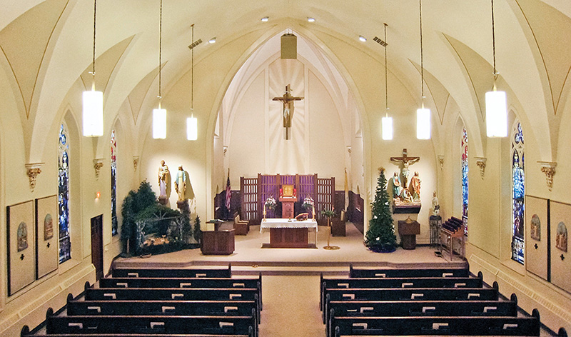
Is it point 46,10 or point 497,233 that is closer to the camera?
point 46,10

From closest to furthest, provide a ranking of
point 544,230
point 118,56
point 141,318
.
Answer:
1. point 141,318
2. point 544,230
3. point 118,56

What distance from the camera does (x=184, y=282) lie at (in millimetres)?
8969

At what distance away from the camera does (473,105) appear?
37.7 ft

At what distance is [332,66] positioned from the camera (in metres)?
18.1

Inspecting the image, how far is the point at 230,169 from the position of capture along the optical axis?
806 inches

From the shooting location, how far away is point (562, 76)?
7945mm

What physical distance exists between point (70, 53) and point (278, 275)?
760 centimetres

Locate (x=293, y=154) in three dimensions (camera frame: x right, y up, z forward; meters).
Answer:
(0.36, 0.62, 20.64)

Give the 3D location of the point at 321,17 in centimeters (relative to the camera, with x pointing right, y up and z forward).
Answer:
(103, 432, 1331)

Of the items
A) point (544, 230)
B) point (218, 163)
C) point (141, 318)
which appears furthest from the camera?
point (218, 163)

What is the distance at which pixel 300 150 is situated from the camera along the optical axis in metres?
20.6

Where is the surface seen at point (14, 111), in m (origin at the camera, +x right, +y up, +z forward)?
(-4.78, 1.00, 8.22)

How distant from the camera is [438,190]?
1500 cm

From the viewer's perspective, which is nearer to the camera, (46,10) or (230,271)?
(46,10)

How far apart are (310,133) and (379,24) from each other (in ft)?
29.5

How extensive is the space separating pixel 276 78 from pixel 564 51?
13.8 metres

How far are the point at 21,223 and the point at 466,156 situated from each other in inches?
457

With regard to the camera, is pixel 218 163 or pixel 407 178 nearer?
pixel 407 178

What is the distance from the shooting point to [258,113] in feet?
66.8

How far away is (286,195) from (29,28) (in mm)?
11876

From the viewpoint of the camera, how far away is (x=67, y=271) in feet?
34.6

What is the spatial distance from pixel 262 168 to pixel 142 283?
12.0m
